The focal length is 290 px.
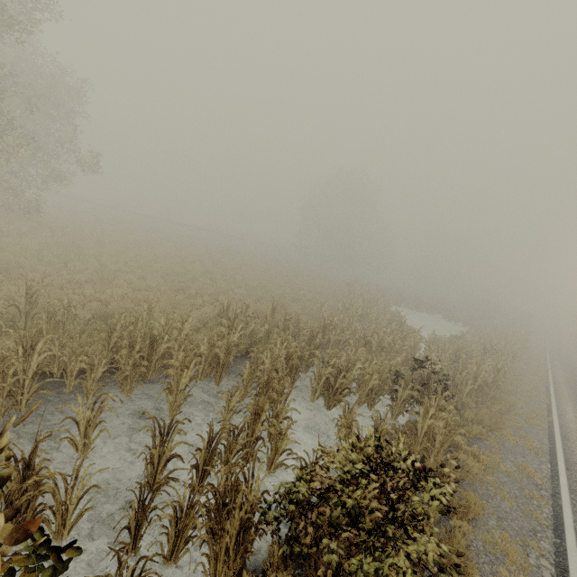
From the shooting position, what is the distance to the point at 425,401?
7.83 meters

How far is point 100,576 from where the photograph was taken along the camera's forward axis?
311 centimetres

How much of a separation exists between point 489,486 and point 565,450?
5.76 m

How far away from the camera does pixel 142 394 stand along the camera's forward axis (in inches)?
299

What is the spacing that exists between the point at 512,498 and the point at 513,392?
10.9 m

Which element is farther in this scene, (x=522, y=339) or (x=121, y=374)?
(x=522, y=339)

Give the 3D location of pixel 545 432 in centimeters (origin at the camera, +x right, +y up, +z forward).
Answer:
(1073, -599, 1202)

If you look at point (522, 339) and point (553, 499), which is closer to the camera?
point (553, 499)

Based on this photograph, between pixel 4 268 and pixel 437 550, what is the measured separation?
53.0ft

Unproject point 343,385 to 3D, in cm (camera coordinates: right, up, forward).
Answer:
(177, -309, 919)

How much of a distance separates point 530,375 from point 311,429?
2114cm

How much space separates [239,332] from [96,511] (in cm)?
638

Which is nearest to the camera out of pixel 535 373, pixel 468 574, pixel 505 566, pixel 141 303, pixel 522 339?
pixel 468 574

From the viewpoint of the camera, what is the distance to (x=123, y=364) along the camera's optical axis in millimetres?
6938

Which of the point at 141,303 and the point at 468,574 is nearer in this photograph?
the point at 468,574

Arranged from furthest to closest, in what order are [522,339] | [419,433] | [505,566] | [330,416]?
[522,339] > [330,416] > [419,433] > [505,566]

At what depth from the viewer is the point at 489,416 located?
11.1m

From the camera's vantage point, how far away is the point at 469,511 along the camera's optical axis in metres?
6.03

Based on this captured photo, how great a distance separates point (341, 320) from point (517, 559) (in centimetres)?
1046
